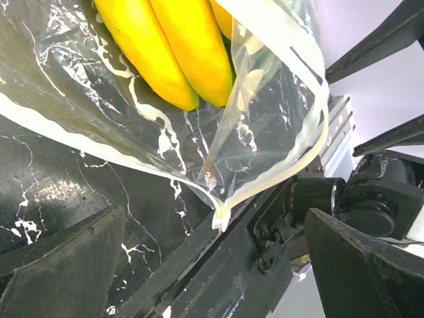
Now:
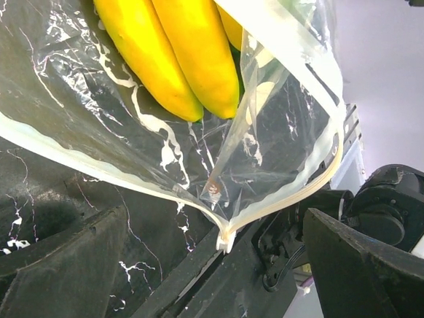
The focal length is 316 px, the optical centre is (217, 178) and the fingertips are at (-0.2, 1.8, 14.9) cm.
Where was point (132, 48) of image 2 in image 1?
[129, 39]
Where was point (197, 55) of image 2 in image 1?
[190, 46]
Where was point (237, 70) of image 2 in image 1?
[230, 59]
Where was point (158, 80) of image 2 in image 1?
[154, 69]
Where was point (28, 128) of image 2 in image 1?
[35, 113]
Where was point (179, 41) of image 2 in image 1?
[173, 32]
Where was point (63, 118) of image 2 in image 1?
[64, 106]
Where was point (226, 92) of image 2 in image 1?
[219, 81]
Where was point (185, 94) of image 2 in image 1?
[180, 83]
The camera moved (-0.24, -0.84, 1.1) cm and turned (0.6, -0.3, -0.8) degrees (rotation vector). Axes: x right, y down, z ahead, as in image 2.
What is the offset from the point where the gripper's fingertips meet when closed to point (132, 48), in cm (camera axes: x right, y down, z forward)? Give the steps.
Match in image 1: (129, 39)
Lens distortion: small
Without the rotation = (129, 39) rotated by (-0.6, 0.3, 0.8) degrees = (133, 42)
Disparity in y = 42 - 48 = -6 px, too small to triangulate
Depth ≈ 19.5 cm
Right of the camera = (x - centre x) × depth / focal length = (132 - 217) × 19.5 / 316 = -5.2 cm
Down from the camera = (y - centre y) × depth / focal length = (48 - 178) × 19.5 / 316 = -8.0 cm
Offset = (right, down, depth) - fingertips = (-5.2, -8.0, 19.5) - (-0.2, 1.8, 14.9) = (-5.0, -9.8, 4.6) cm
Between the fingers? no
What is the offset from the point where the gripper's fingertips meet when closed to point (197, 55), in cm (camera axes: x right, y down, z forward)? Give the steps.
Match in image 1: (190, 46)
Lens distortion: small
Without the rotation = (190, 46) rotated by (-0.6, 0.3, 0.8) degrees = (194, 50)
Disparity in y = 50 - 55 = -5 px, too small to triangulate
Depth ≈ 18.6 cm
Right of the camera = (x - centre x) × depth / focal length = (197 - 217) × 18.6 / 316 = -1.2 cm
Down from the camera = (y - centre y) × depth / focal length = (55 - 178) × 18.6 / 316 = -7.2 cm
Offset = (right, down, depth) - fingertips = (-1.2, -7.2, 18.6) - (-0.2, 1.8, 14.9) = (-1.0, -9.0, 3.7) cm
Between the fingers? no
